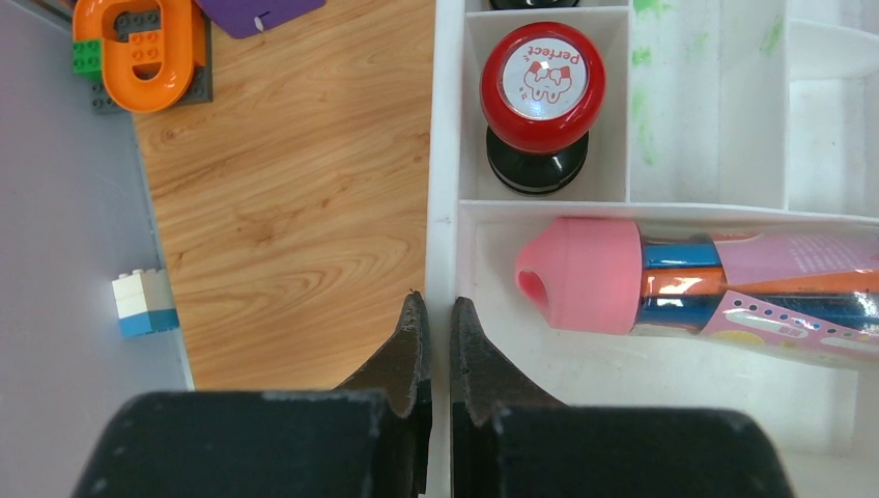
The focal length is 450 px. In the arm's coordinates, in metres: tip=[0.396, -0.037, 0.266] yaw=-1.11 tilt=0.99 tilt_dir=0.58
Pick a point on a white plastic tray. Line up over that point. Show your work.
White plastic tray: at (737, 127)
Spot straight below the gripper: (492, 296)
Offset right in the picture ≈ 0.111 m
Offset up in the picture ≈ 0.070 m
Picture right, in the arm's axes = (cos(yaw), sin(yaw)) = (cos(-1.11), sin(-1.11)) = (0.445, -0.896)
Picture up, in the arm's axes = (-sin(yaw), cos(yaw)) = (0.896, 0.445)
Move = offset right × picture right + offset up × picture up = 0.111 × (0.445, -0.896) + 0.070 × (0.896, 0.445) = (0.112, -0.068) m
Target = tip + move = (0.396, -0.037) + (0.112, -0.068) = (0.508, -0.105) m
Length of the move = √(0.112² + (-0.068)²) = 0.131 m
Lined up before moving (within 0.02 m)? 0.131 ≥ 0.02, so no
